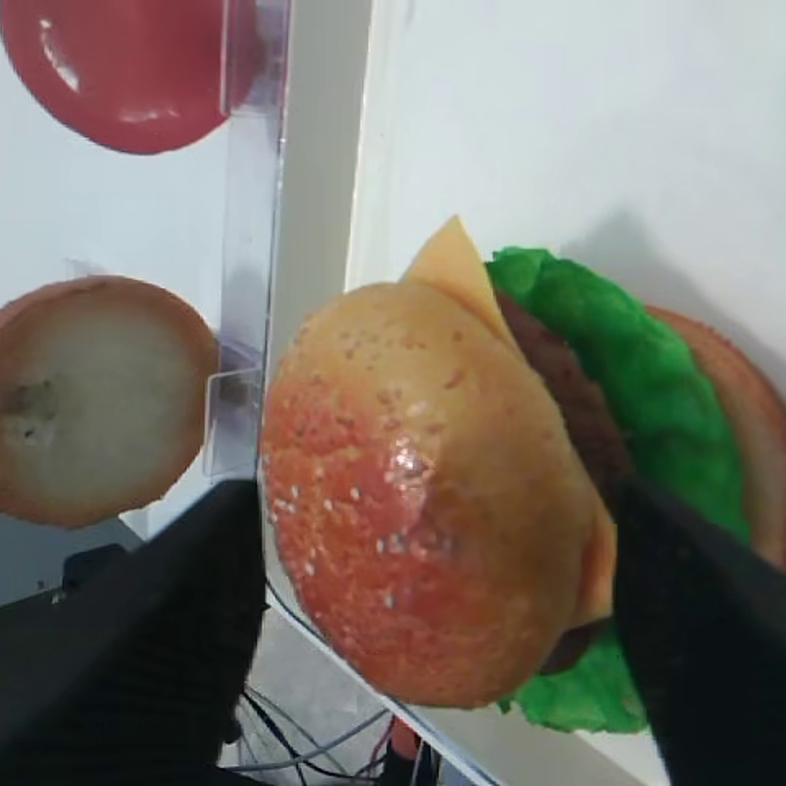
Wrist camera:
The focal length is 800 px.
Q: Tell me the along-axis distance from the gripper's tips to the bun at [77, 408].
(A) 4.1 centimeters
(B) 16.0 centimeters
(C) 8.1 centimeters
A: B
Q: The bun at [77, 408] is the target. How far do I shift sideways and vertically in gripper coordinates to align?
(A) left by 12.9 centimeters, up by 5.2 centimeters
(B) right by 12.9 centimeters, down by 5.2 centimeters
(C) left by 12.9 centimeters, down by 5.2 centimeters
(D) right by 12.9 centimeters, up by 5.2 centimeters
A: C
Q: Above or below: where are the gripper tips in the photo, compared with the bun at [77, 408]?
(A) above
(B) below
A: B
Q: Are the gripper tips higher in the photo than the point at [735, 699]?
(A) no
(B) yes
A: B
